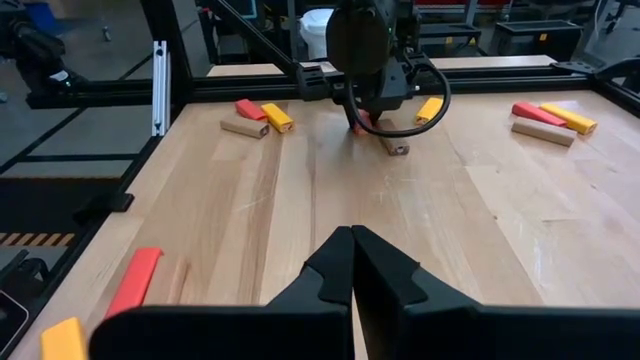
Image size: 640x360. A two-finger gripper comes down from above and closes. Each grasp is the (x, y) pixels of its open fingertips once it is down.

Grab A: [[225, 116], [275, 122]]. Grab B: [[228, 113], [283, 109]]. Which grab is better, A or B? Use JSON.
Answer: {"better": "B", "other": "finger_hits_object"}

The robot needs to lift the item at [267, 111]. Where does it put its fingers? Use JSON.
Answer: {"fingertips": [[255, 142], [290, 114]]}

